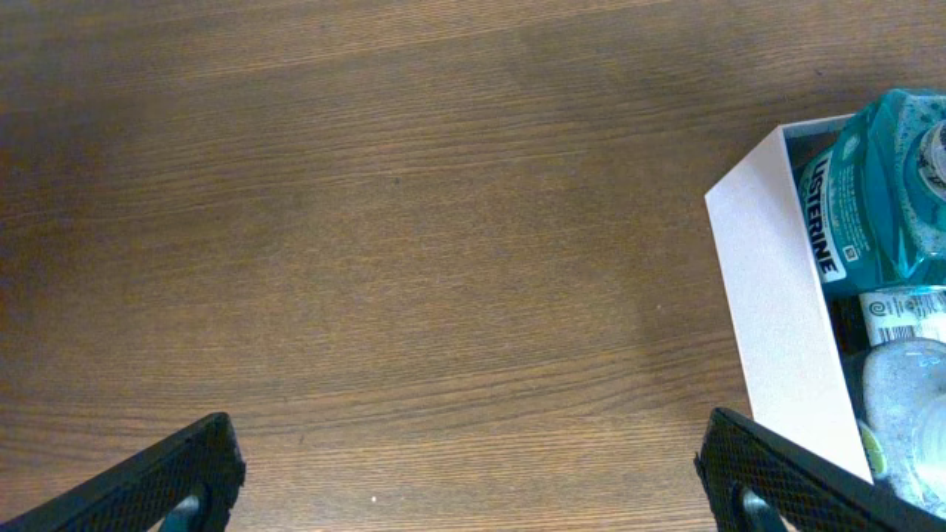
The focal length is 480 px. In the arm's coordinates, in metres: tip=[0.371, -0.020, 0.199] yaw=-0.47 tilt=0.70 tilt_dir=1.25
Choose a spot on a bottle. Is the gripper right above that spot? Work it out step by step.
Bottle: at (872, 185)
Going straight down, the gripper lands at: (514, 398)
Offset right in the image ≈ 0.143 m
Offset up in the image ≈ 0.084 m
Image right, in the arm's axes = (cos(yaw), sin(yaw)) = (cos(-0.47), sin(-0.47)) = (0.892, -0.453)
Image up, in the arm's axes = (-sin(yaw), cos(yaw)) = (0.453, 0.892)
Move = offset right * image right + offset up * image up = 0.143 * (0.892, -0.453) + 0.084 * (0.453, 0.892) = (0.166, 0.010) m
New position = tip + move = (0.371, -0.020) + (0.166, 0.010) = (0.537, -0.010) m
Length of the move = sqrt(0.166^2 + 0.010^2) = 0.166 m
Lined up (within 0.02 m)? 0.166 >= 0.02, so no
